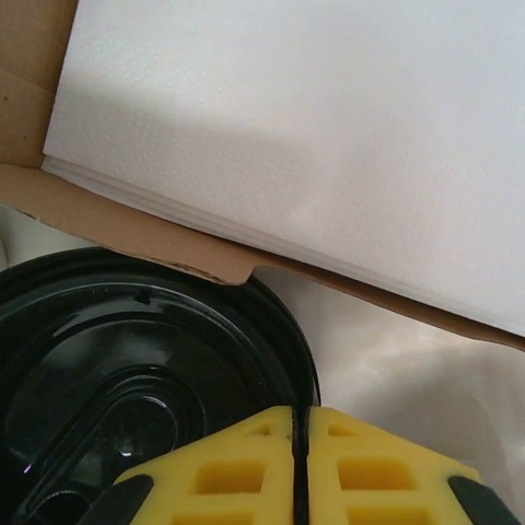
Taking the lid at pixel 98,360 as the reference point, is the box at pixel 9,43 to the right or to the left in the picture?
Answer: left
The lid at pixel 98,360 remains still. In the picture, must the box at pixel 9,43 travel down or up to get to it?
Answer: down
